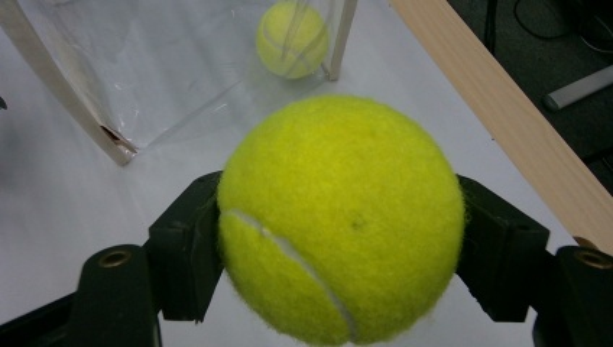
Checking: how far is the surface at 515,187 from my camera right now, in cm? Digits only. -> 30.9
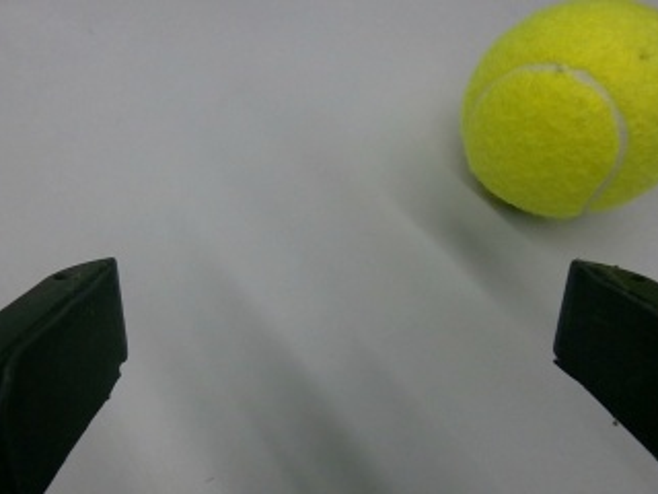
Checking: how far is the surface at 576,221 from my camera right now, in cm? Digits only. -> 17.3
